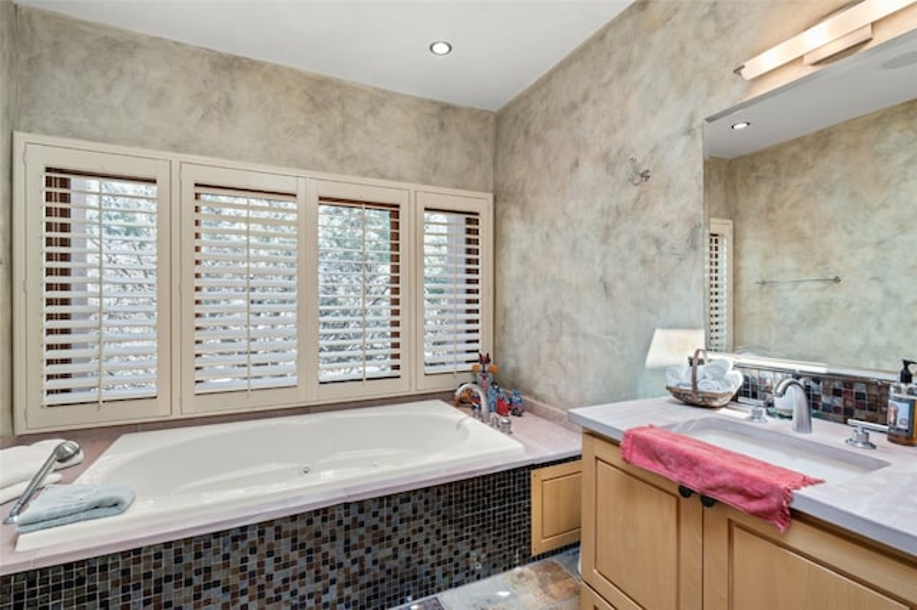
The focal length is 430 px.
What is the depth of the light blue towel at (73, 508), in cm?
140.3
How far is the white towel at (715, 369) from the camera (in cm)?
162.7
